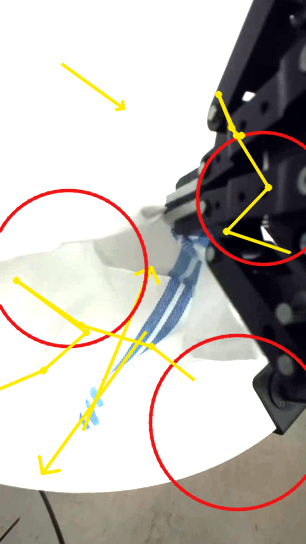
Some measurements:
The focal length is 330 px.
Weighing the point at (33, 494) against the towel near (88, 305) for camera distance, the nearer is the towel near (88, 305).
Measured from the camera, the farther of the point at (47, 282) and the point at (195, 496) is the point at (195, 496).
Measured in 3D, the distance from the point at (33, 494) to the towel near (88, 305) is 98.0cm.
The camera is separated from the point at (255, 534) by 130.8cm.
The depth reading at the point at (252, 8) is 10.0cm.
